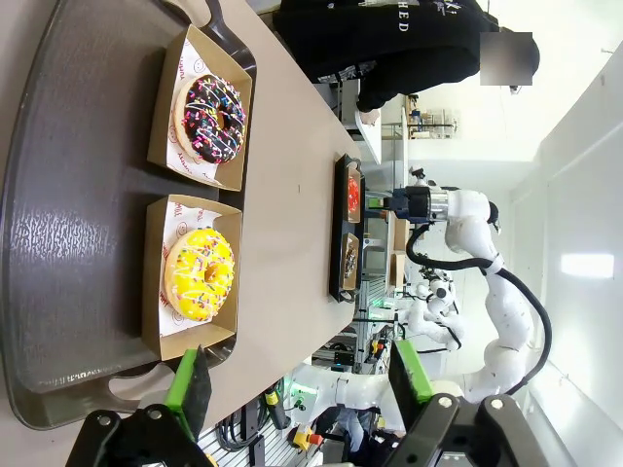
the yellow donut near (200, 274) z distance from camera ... 0.3 m
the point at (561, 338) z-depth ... 2.8 m
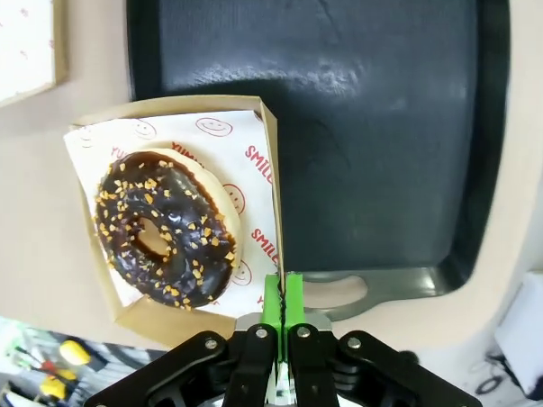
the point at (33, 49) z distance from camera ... 0.2 m
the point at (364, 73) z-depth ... 0.2 m
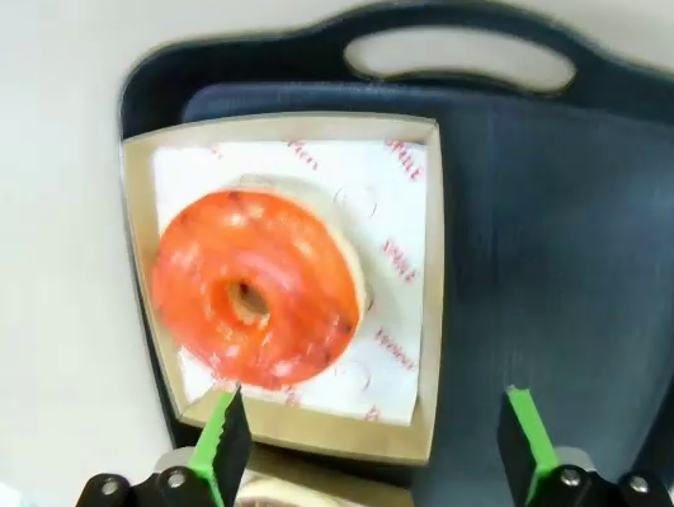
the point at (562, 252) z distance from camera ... 0.2 m
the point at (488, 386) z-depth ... 0.2 m
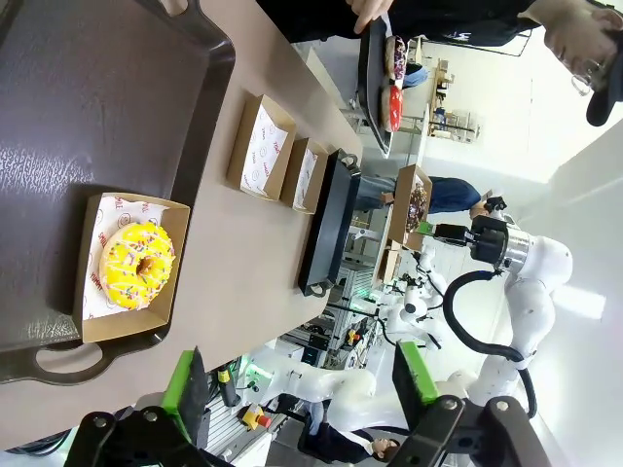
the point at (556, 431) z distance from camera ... 2.1 m
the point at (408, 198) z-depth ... 0.6 m
